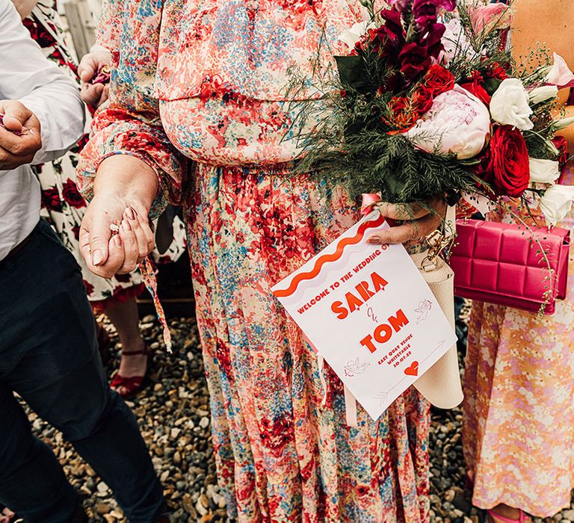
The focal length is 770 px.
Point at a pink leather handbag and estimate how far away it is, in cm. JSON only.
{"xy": [510, 264], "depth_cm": 110.2}
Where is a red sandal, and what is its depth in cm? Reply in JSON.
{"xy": [132, 380], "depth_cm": 182.4}
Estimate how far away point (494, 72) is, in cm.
85.0
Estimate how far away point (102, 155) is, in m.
0.972
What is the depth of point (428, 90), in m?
0.804
